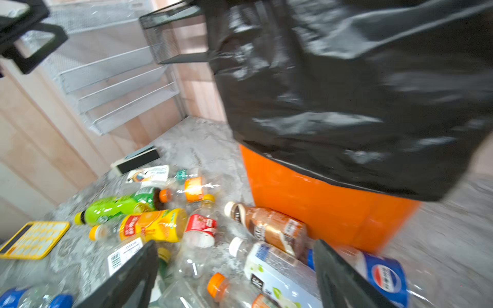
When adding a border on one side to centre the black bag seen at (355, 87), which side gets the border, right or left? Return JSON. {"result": "right"}
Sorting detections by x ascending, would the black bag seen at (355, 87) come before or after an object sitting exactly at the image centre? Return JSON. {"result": "after"}
